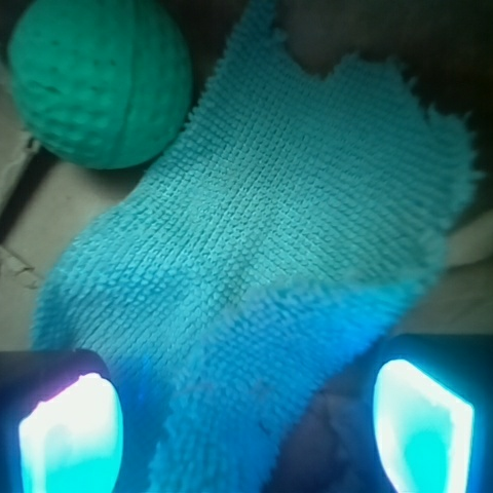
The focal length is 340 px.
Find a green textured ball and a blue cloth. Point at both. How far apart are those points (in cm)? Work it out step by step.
Green textured ball: at (102, 74), depth ≈ 6.0 cm
Blue cloth: at (270, 247), depth ≈ 7.7 cm
Difference in the image plane ≈ 4.5 cm
Depth difference = 7.7 - 6.0 = 1.7 cm
Distance = √(difference in the image plane² + depth difference²) = √(4.5² + 1.7²) = 4.8 cm
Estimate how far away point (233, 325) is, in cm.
7.5
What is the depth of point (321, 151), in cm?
7.6
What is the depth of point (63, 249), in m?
0.09
